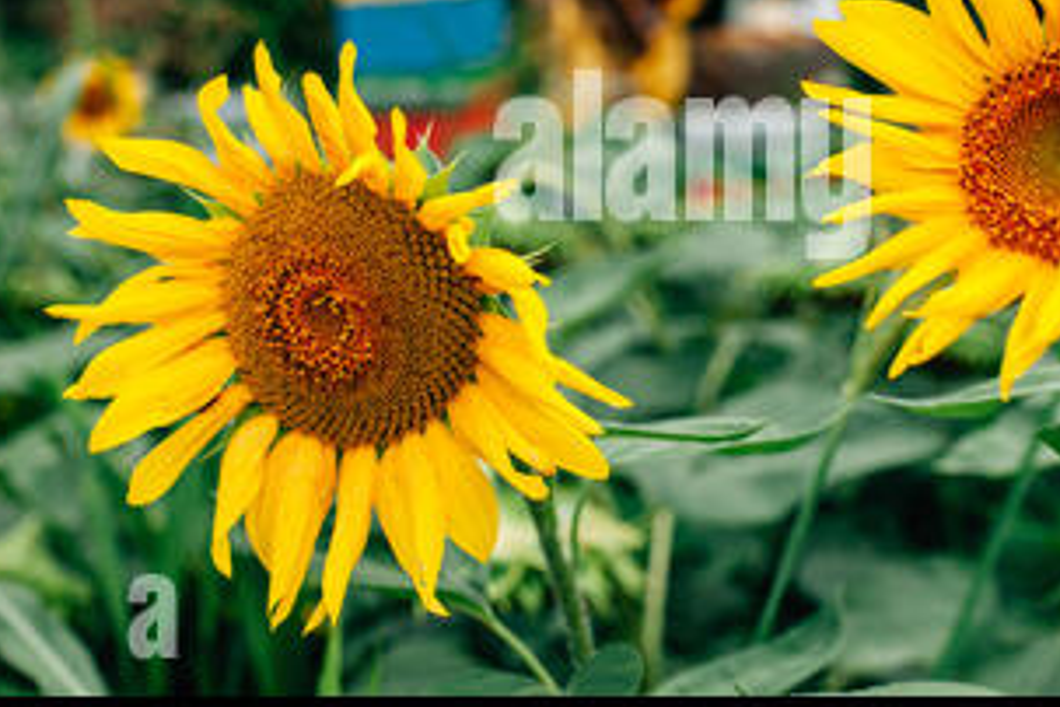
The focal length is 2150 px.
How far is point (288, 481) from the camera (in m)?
0.711
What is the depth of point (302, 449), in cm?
71.4
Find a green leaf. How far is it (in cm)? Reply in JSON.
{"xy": [1033, 386], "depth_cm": 68.5}
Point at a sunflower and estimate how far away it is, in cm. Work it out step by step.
Pixel: (330, 341)
Edge pixels: (127, 138), (491, 551)
Apparent span = √((491 - 127)² + (551 - 138)²) = 551 px
Physical span ≈ 18.0 cm
Distance = focal length · physical span / apparent span = 2150 · 18.0 / 551 = 70.2 cm
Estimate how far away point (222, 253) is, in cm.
72.1
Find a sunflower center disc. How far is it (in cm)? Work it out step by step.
Pixel: (348, 313)
Edge pixels: (264, 197), (425, 421)
Apparent span = √((425 - 264)² + (421 - 197)²) = 276 px
Physical span ≈ 9.0 cm
Distance = focal length · physical span / apparent span = 2150 · 9.0 / 276 = 70.1 cm
